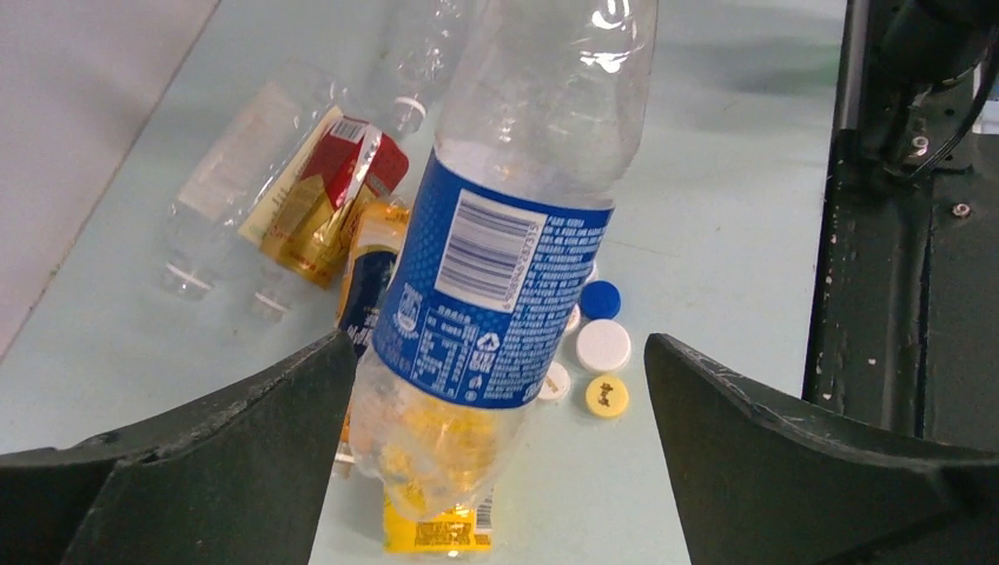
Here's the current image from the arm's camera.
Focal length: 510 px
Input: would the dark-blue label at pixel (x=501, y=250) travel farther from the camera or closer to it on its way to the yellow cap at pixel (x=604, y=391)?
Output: Farther.
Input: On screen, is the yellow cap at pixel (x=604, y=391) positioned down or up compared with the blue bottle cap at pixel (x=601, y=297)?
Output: Down.
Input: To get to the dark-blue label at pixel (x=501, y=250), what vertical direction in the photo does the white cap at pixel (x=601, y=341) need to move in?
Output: Up.
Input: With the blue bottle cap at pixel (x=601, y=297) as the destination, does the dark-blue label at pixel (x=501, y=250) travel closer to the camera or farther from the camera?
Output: Farther.
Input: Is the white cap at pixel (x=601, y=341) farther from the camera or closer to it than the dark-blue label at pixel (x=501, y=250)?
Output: Farther.
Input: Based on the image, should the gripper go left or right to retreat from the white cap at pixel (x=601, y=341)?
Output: Left.
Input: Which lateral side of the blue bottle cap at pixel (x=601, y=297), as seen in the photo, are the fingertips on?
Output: Left.
